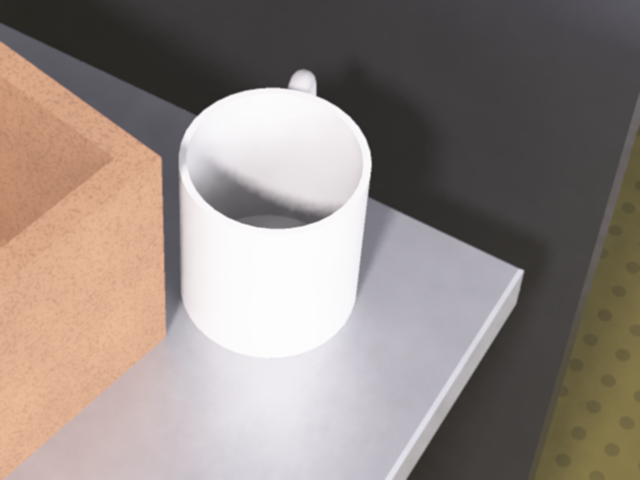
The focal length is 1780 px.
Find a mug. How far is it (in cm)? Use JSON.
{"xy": [272, 186], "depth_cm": 79.3}
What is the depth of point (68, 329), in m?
0.695
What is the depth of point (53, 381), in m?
0.710
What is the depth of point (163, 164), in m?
0.829
